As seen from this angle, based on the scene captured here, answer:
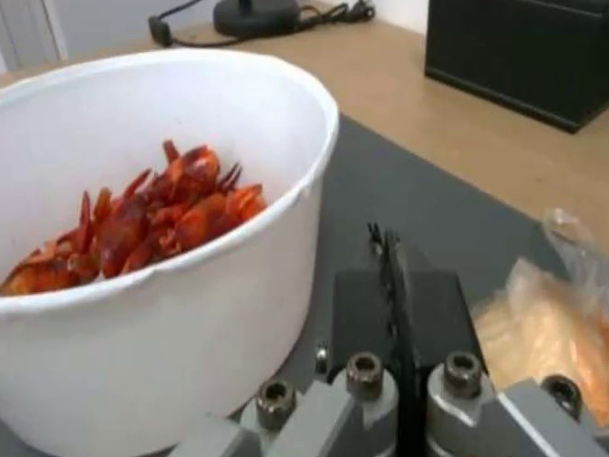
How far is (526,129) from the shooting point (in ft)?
1.499

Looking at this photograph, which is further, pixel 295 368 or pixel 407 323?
pixel 295 368

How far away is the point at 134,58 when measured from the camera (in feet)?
1.136

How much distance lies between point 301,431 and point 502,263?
27.1 centimetres

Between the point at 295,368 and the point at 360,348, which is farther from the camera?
the point at 295,368

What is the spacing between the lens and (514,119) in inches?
18.78

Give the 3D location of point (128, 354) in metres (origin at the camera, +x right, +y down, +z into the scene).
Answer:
(-0.072, 0.039, 0.188)

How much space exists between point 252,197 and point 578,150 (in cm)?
32.1

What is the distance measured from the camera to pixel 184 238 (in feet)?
1.030

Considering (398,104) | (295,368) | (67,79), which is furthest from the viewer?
(398,104)

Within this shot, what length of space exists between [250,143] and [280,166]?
0.032 m

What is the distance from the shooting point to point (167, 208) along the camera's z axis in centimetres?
33.7

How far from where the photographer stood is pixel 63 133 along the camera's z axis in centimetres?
33.5

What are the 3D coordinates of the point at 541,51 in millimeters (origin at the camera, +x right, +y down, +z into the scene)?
(251, -141, 452)

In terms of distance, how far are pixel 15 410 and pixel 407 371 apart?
7.47 inches

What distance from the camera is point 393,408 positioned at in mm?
88

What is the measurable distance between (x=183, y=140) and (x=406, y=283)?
293 millimetres

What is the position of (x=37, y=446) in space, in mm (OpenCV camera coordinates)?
(-131, 81, 227)

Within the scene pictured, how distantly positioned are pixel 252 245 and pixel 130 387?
7.1 cm

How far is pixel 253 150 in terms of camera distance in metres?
0.347

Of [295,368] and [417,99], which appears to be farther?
[417,99]

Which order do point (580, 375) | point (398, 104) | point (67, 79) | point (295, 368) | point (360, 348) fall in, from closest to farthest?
point (360, 348) < point (580, 375) < point (295, 368) < point (67, 79) < point (398, 104)

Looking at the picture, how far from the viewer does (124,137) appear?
1.181 ft
